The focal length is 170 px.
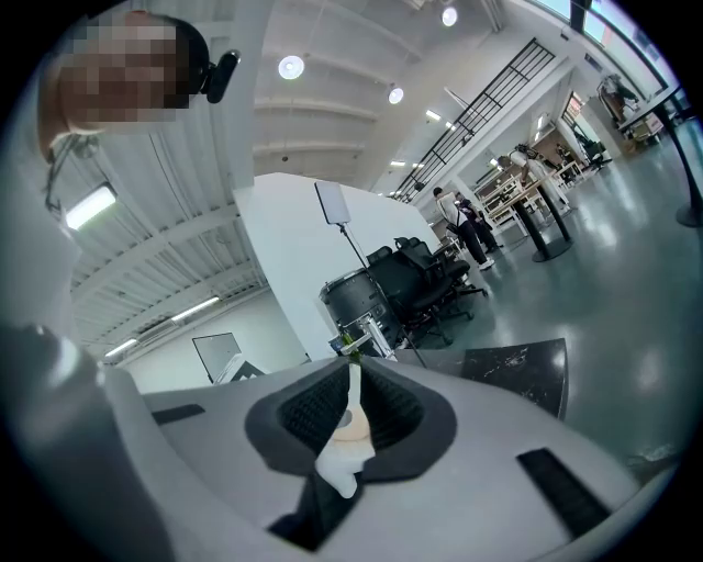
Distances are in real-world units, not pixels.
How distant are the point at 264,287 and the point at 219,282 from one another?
1333 mm

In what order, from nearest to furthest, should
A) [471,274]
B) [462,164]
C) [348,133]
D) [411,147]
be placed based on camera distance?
[471,274] → [462,164] → [348,133] → [411,147]

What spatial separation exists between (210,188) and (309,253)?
57.94 inches

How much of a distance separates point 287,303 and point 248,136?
1.536 metres

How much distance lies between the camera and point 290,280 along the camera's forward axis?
1475 millimetres

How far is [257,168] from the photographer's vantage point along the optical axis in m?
4.853

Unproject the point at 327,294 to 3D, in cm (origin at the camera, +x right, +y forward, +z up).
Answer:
(-26.8, 173.3, -18.6)

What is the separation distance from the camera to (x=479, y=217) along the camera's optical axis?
287.5 cm

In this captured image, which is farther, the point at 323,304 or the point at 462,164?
the point at 462,164

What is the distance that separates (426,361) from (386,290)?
1.442 metres

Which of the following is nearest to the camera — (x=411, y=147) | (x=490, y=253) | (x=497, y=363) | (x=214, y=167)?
(x=497, y=363)

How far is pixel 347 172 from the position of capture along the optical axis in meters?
7.331

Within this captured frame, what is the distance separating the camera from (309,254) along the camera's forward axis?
2.149 m

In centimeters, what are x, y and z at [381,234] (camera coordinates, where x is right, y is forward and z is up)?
(53.6, 304.7, 80.8)

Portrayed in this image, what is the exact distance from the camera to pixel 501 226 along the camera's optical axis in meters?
4.065

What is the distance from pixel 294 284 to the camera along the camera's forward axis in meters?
1.479

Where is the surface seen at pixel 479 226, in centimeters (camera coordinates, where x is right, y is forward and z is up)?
(265.2, 292.3, 106.4)

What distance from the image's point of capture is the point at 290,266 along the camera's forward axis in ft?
4.970

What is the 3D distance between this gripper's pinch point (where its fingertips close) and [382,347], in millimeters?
509

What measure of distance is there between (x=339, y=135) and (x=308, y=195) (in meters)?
4.779

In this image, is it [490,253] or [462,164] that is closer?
[490,253]

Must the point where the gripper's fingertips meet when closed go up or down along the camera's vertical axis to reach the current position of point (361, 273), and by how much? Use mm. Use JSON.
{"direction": "up", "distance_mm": 90}

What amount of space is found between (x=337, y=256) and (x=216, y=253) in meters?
2.218

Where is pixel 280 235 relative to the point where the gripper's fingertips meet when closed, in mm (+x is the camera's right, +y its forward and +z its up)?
(-720, 1454, 472)

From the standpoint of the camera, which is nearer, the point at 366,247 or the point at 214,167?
the point at 214,167

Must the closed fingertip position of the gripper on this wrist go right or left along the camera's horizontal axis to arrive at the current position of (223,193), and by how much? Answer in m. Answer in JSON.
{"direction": "left", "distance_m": 1.595}

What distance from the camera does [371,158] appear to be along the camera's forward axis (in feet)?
21.724
